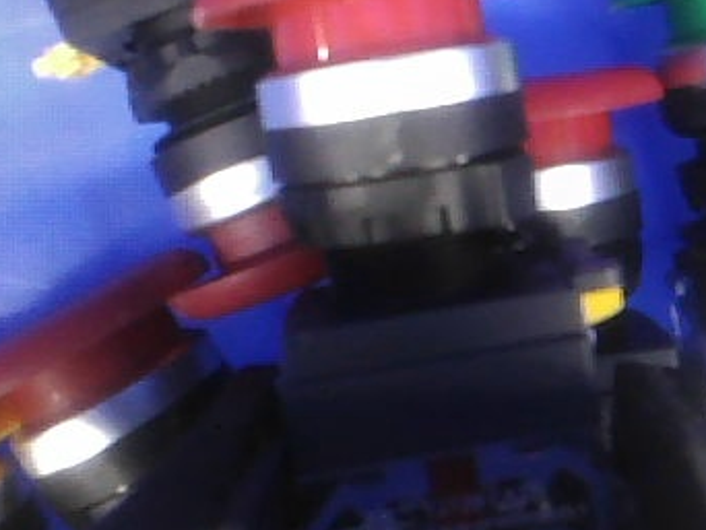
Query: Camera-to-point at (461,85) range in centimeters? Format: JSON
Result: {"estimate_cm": 10.2}
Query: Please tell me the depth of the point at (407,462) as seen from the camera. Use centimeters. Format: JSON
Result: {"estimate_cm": 10.7}
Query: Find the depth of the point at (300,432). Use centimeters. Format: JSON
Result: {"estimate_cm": 10.7}
